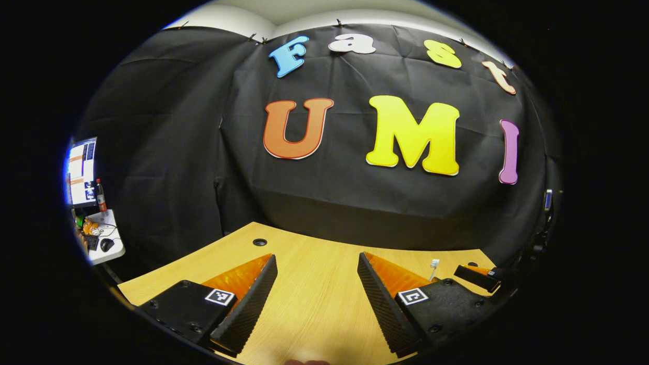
what depth is the point at (398,189) at
[A] 59 cm
[B] 24 cm
[C] 38 cm
[A] 59 cm
Not the pixel distance, the real one: how far is the point at (207,121) from the point at (406,205)?
[A] 32 cm
[B] 57 cm
[C] 100 cm
[C] 100 cm
Compute the depth of the point at (393,254) in camera coordinates.
[A] 8 cm
[B] 29 cm
[C] 15 cm
[D] 55 cm
[D] 55 cm
For this photo, is the point at (231,144) or the point at (435,121) closer to the camera?
[A] the point at (435,121)
[B] the point at (231,144)
[A] the point at (435,121)
The point at (179,210) and the point at (207,121): which is further from the camera?
[A] the point at (179,210)
[B] the point at (207,121)
[B] the point at (207,121)
